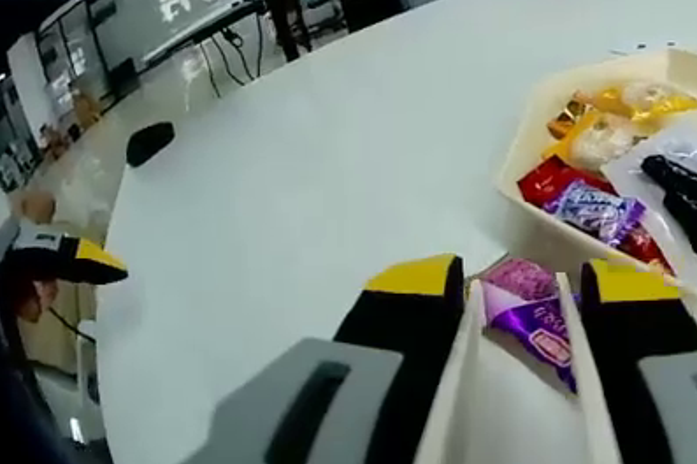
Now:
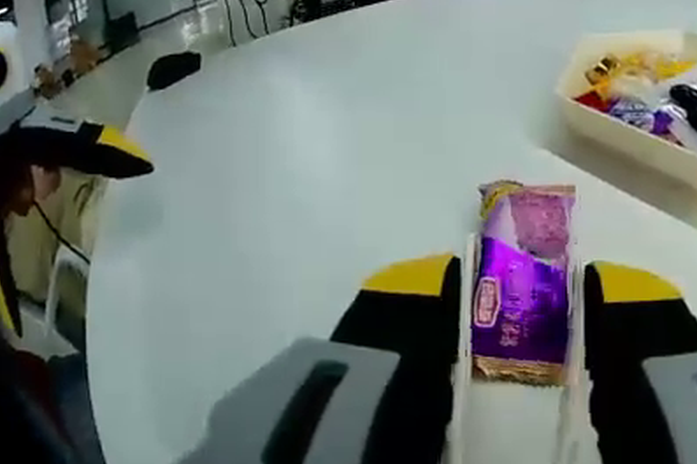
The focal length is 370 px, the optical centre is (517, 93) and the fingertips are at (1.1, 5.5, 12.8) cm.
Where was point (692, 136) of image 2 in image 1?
[670, 227]
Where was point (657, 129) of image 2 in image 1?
[623, 227]
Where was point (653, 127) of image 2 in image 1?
[618, 226]
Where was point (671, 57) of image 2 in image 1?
[651, 95]
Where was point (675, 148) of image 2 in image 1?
[641, 265]
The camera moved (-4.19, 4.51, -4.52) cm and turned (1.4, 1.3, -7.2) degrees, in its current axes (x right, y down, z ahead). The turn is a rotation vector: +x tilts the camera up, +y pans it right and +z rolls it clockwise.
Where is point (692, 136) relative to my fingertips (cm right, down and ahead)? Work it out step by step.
Match in image 1: (670, 227)
Lens distortion: too large to triangulate
Depth by eye ~ 18.6 cm
Right of the camera ~ 9.6 cm
Down from the camera ~ 2.4 cm
From the fingertips = (right, down, depth) - fingertips = (9.6, 2.4, 18.6) - (1.1, 5.5, 12.8) = (8.5, -3.1, 5.8) cm
If I closed now, would that point be between the fingertips? no
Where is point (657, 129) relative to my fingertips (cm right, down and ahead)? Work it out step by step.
Match in image 1: (623, 227)
Lens distortion: small
Without the rotation = (623, 227) rotated by (-1.4, -1.3, 7.2) degrees = (597, 248)
Disparity in y = 248 - 129 = 119 px
Pixels from centre = 248 - 93 = 155 px
Depth = (focal length * move down - pixels from centre * move ahead) / disparity = (370 * 4.51 - 155 * (-4.52)) / 119 = (1668.7 - (-700.6)) / 119 = 2369.3 / 119 = 19.9 cm
Right of the camera ~ 8.0 cm
Down from the camera ~ 2.0 cm
From the fingertips = (right, down, depth) - fingertips = (8.0, 2.0, 19.9) - (1.1, 5.5, 12.8) = (6.9, -3.5, 7.1) cm
If I closed now, would that point be between the fingertips? no
